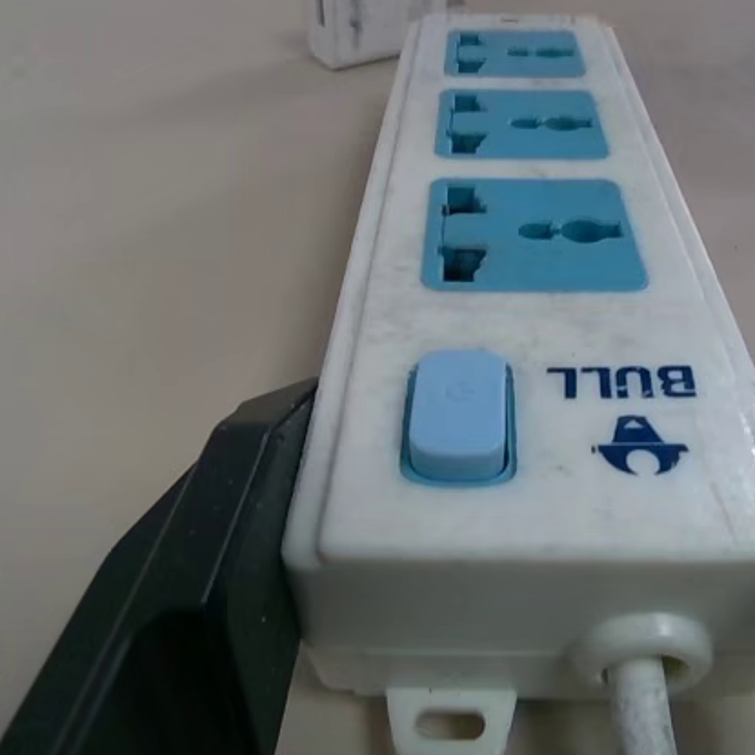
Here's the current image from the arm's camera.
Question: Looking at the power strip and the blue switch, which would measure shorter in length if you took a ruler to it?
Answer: The blue switch.

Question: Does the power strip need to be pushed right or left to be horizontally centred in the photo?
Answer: Left.

